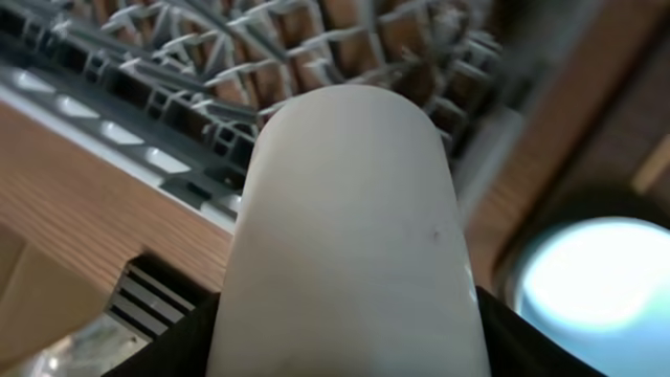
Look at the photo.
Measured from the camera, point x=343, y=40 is 0.264 metres away.
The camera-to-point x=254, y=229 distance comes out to 0.079 metres.
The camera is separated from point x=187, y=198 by 0.207 metres.
